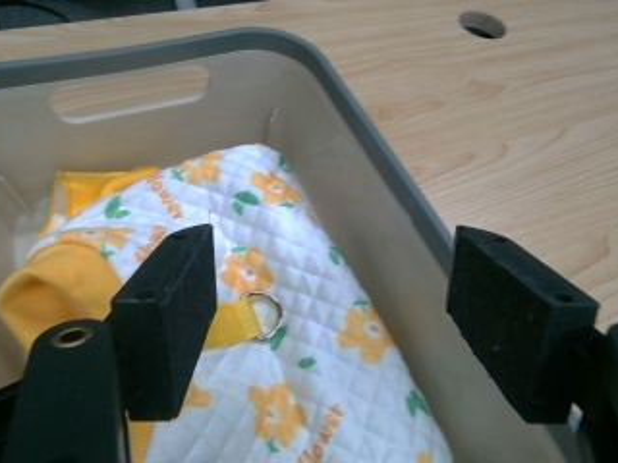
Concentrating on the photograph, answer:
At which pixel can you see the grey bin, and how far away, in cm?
[387,193], 19.2 cm

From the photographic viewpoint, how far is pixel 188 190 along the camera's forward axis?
0.22 m

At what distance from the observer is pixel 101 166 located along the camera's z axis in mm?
243

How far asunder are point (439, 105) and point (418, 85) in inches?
1.05

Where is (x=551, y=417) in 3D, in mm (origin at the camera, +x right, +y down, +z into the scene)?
(43, 33, 75)

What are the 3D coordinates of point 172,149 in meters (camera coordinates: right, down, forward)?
(-0.085, -0.051, 0.258)

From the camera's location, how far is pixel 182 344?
0.08 metres

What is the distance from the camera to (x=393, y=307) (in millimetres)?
213

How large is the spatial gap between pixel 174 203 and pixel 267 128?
8.6cm

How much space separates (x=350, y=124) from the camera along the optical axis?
0.677 ft

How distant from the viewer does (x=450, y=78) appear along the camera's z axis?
37.6 centimetres

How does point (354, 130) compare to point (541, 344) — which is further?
point (354, 130)

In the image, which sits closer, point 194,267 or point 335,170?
point 194,267

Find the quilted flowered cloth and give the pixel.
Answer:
[290, 319]

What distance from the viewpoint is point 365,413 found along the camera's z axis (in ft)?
0.59

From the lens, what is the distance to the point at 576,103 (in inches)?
14.93

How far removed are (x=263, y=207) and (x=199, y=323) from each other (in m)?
0.13

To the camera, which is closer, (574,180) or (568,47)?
(574,180)

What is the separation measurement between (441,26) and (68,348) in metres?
0.45
